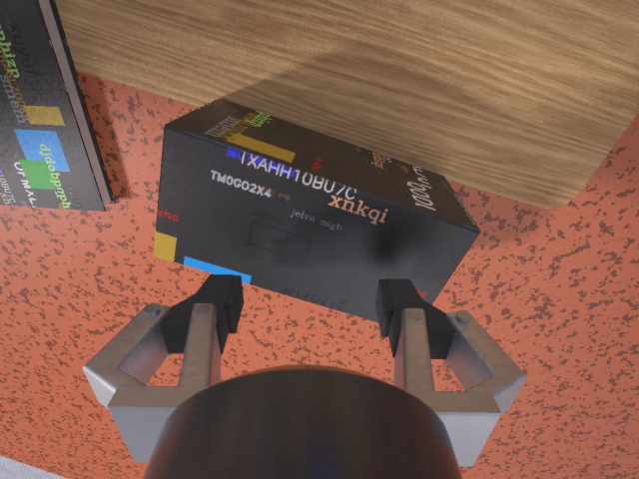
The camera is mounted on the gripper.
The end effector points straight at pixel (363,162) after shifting 2.3 cm right and 3.2 cm up.
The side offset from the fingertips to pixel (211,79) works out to 4.7 cm left.
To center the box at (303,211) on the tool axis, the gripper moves 0.3 cm left and 2.5 cm up.
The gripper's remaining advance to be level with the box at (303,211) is 1.5 cm.
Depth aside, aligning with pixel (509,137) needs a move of 9.5 cm right and 3.8 cm up.
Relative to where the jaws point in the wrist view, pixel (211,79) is 6.2 cm up.
